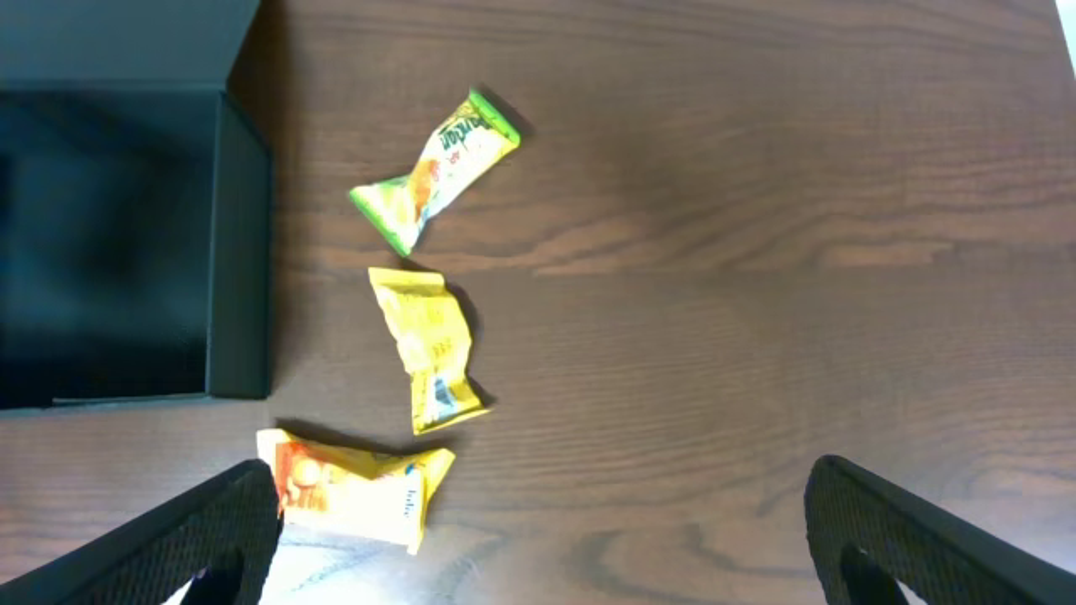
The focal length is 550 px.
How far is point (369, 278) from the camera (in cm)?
38.5
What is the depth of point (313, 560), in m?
0.347
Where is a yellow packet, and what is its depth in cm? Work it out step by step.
Pixel: (424, 316)
Endpoints: (410, 272), (453, 422)
Apparent size = sqrt((453 - 410)^2 + (422 - 272)^2) = 156 px
True size: about 10.6 cm
Distance = focal length * true size / apparent size = 550 * 10.6 / 156 = 37.4 cm
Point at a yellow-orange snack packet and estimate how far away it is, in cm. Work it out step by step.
Pixel: (342, 501)
Endpoints: (345, 533), (355, 448)
Apparent size = sqrt((355 - 345)^2 + (533 - 448)^2) = 86 px
True size: about 5.1 cm
Distance = focal length * true size / apparent size = 550 * 5.1 / 86 = 32.6 cm
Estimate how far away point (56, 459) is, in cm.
34.3
